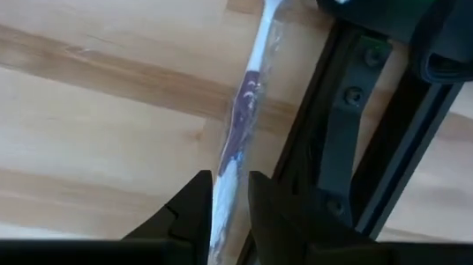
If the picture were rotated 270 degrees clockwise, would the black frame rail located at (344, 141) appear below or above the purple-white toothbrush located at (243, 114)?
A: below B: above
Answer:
B: above
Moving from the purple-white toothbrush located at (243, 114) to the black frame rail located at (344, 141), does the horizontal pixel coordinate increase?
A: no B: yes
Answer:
B: yes
